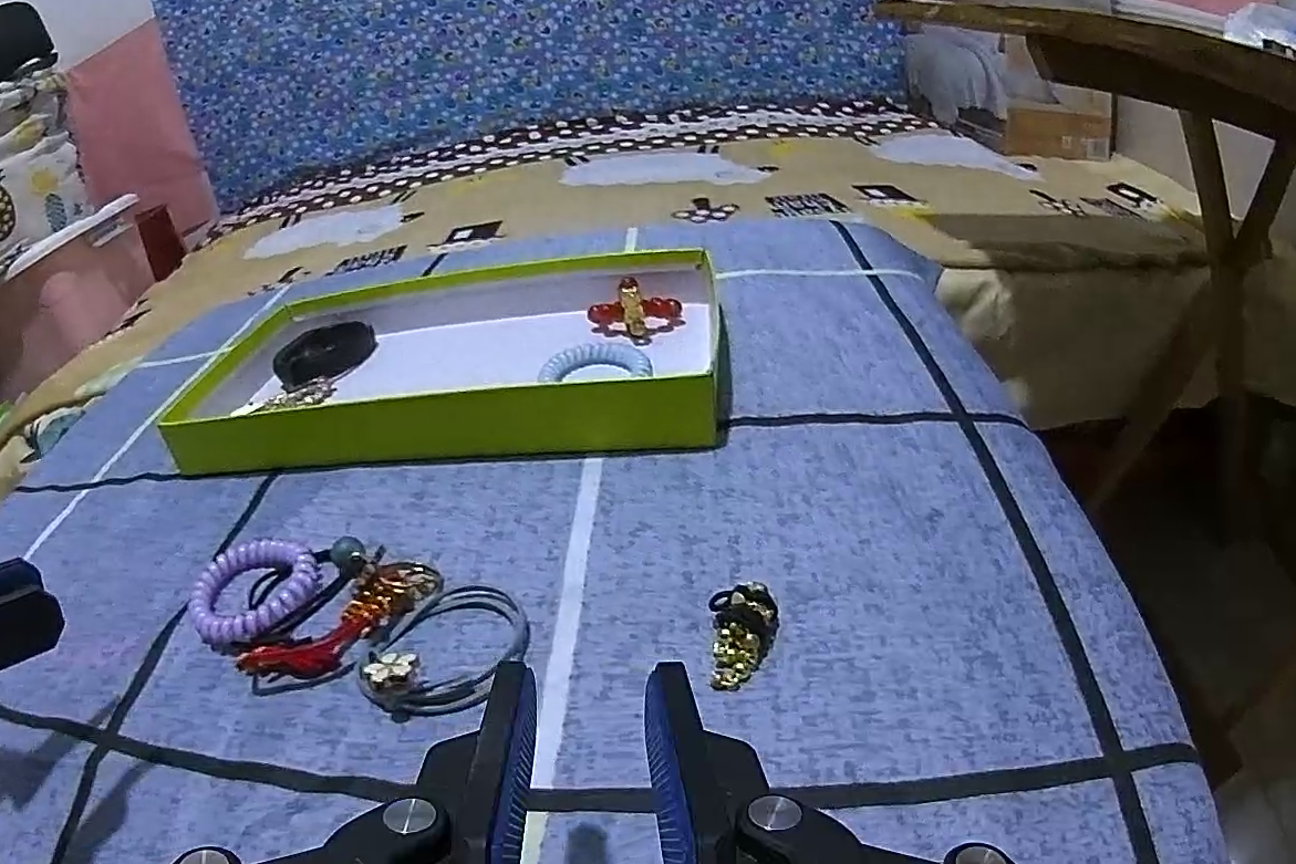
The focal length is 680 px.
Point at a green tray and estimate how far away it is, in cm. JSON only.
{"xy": [436, 436], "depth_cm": 28.0}
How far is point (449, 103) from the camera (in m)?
1.292
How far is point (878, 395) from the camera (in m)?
0.276
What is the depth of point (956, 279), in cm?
54.5
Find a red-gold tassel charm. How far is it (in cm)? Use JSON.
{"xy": [359, 618], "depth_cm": 21.1}
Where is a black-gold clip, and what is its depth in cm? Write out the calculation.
Location: (740, 630)
Opposite edges: (743, 584), (745, 684)
Span in pixels = sqrt((745 - 743)^2 + (684 - 584)^2) = 100 px
Actual span ≈ 2.8 cm
Distance from the camera = focal length * actual span / span in pixels = 680 * 2.8 / 100 = 19.0 cm
